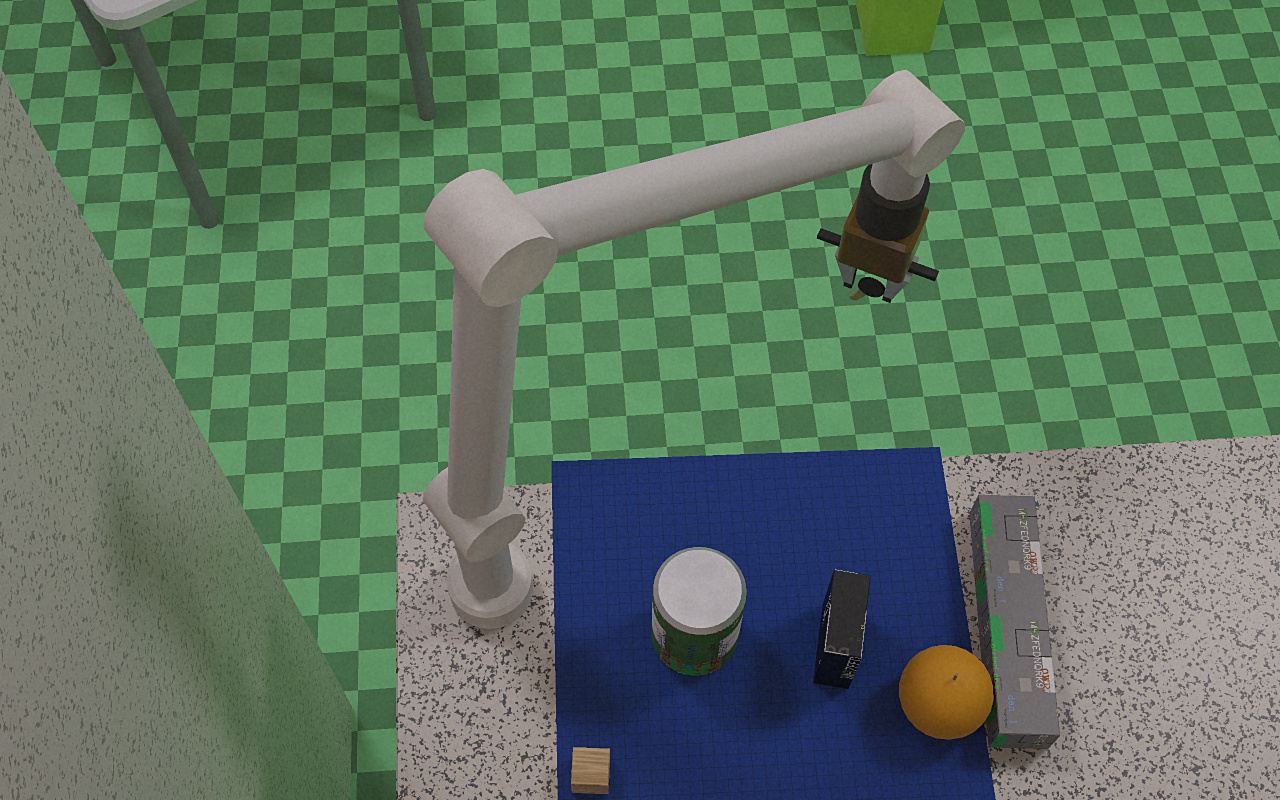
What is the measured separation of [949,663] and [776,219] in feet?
3.886

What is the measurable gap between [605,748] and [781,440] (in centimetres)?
94.9

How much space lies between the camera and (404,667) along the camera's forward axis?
1253mm

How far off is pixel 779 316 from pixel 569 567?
3.163ft

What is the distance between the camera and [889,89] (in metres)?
1.100

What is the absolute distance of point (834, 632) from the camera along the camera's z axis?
3.886 ft

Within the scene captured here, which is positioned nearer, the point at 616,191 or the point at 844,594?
the point at 616,191

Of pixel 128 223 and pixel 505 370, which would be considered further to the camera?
pixel 128 223

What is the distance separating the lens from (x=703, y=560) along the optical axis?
3.880 ft

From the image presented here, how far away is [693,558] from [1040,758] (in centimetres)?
33.5

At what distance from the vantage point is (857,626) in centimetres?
118.7

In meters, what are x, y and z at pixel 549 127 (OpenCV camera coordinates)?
(-0.143, -0.432, 2.347)

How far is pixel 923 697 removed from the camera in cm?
118.1

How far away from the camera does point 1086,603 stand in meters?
1.285

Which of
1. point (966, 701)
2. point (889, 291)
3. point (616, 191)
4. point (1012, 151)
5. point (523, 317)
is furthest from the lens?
point (1012, 151)

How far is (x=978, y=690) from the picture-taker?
1180 millimetres

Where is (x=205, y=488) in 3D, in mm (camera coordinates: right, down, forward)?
(-360, 73, 1226)
